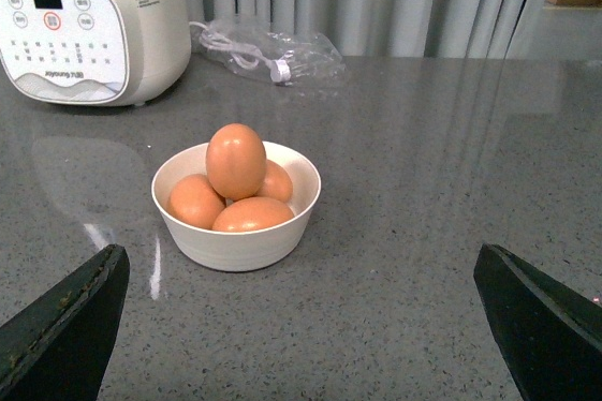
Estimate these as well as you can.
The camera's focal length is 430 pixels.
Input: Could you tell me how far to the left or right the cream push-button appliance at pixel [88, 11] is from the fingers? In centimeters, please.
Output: 18.4 cm to the left, roughly.
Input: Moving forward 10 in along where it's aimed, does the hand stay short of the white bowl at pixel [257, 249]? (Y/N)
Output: N
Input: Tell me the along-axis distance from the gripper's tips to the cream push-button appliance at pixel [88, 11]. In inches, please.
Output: The cream push-button appliance at pixel [88, 11]: 14.7 in.
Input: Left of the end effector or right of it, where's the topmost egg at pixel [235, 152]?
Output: Left for the topmost egg at pixel [235, 152].
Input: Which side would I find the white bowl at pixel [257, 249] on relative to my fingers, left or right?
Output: left
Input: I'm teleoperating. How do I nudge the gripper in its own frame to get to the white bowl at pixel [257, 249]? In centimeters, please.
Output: In the end effector's own frame, reaching the white bowl at pixel [257, 249] takes a move of 1.0 cm to the left, 11.4 cm down and 13.0 cm forward.
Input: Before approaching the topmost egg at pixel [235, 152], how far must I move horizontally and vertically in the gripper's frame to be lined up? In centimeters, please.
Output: It's 2.4 cm to the left and 6.7 cm down in the gripper's frame.
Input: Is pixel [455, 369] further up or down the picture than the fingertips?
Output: Pixel [455, 369] is further down in the picture.
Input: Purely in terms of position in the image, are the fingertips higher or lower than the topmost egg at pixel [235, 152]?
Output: In the image, the fingertips appear lower than the topmost egg at pixel [235, 152].
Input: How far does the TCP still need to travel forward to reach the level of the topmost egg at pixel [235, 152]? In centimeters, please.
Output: Approx. 17.2 cm.
